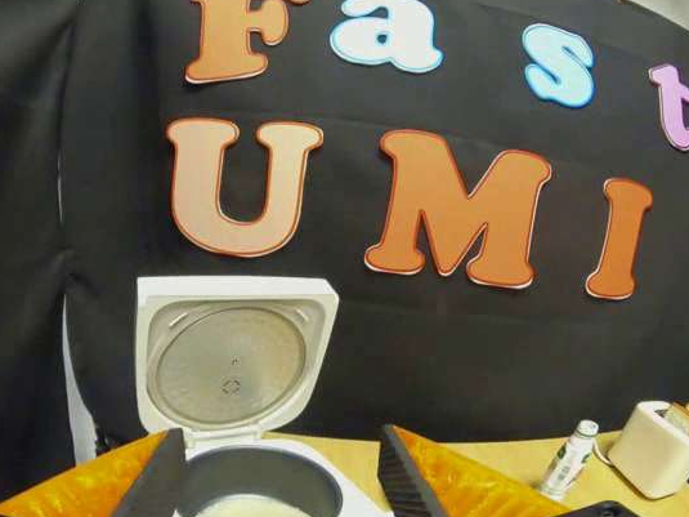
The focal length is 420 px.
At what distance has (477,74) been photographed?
75.4cm

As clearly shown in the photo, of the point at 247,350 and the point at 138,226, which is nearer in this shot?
the point at 247,350

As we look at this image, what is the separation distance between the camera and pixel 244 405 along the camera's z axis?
48.2 centimetres

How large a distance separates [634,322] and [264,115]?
100.7cm

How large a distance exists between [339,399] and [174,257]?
50.1 centimetres

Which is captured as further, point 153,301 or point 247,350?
point 247,350

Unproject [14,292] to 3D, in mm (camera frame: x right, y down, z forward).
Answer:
(-649, 73, 623)

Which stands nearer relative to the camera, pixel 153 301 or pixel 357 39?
pixel 153 301

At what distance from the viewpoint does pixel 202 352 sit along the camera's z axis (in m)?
0.420

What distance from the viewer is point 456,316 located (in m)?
0.820

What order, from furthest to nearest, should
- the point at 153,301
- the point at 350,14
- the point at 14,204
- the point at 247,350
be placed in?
1. the point at 350,14
2. the point at 14,204
3. the point at 247,350
4. the point at 153,301

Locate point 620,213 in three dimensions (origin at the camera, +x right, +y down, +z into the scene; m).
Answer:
(0.638, -0.118, 0.784)

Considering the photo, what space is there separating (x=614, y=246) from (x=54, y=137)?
1296mm

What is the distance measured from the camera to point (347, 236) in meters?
0.801

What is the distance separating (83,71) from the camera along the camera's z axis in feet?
2.381

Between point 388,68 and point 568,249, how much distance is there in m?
0.565

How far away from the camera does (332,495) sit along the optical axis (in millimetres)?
409

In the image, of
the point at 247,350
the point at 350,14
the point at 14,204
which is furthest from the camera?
the point at 350,14

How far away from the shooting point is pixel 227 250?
0.816 metres

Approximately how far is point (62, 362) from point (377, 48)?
1.083 metres

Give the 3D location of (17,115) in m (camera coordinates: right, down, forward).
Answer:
(-0.635, -0.337, 0.579)

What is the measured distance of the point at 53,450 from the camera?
28.21 inches

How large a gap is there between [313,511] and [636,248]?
0.902 metres
